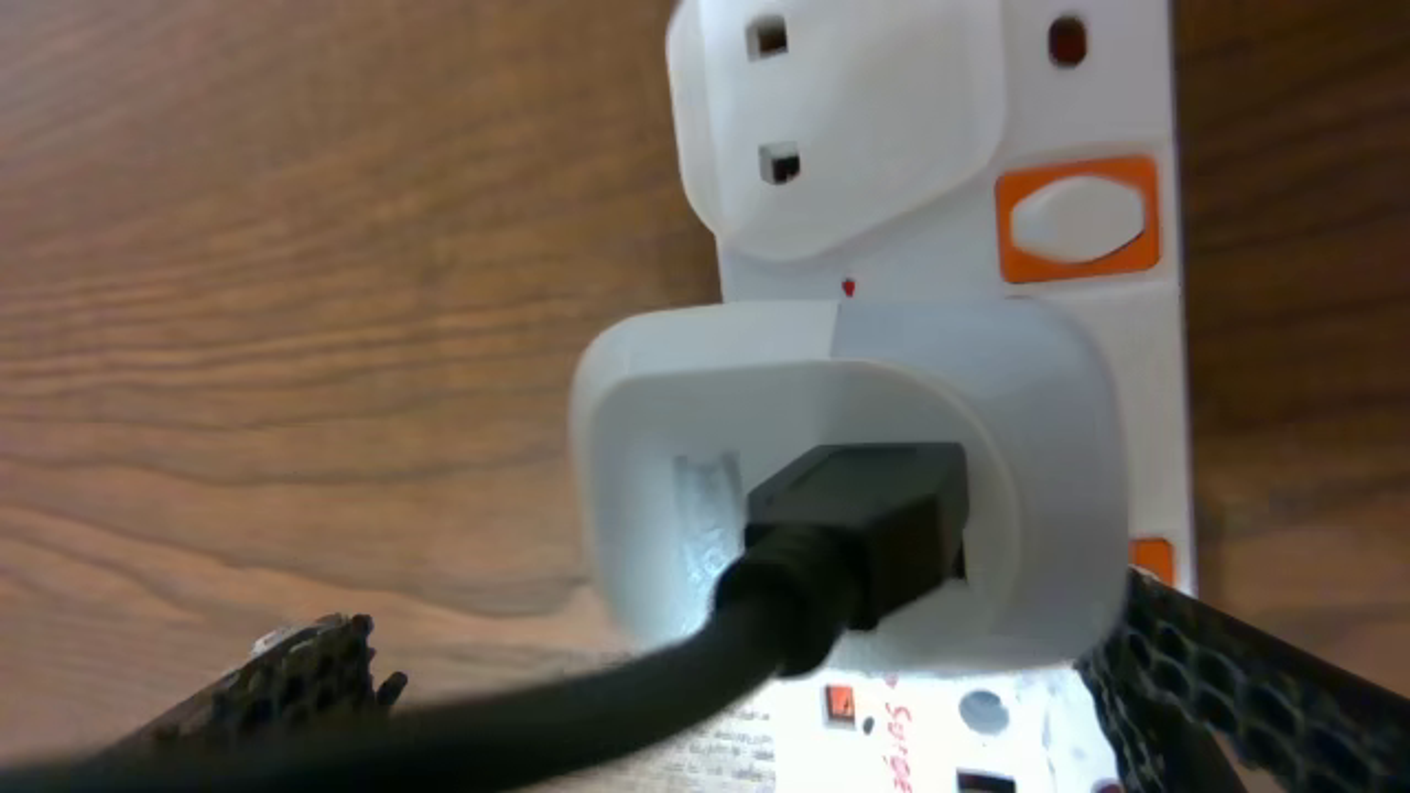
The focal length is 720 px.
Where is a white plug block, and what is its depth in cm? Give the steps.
Pixel: (840, 91)
Edges: (677, 129), (1001, 129)
Apparent span = 1001 − 677 = 324 px
Physical span ≈ 4.8 cm
Depth = focal length × physical span / apparent span = 720 × 4.8 / 324 = 10.7 cm
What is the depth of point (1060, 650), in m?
0.08
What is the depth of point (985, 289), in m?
0.10
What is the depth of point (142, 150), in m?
0.21
